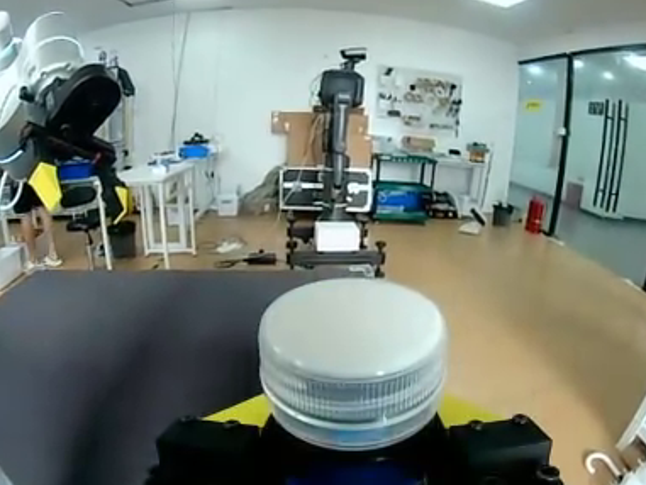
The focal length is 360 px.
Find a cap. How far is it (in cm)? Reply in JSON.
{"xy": [350, 346], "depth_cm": 7.6}
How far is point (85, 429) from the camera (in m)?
0.23
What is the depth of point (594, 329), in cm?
193.3
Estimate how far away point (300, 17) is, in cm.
350.3
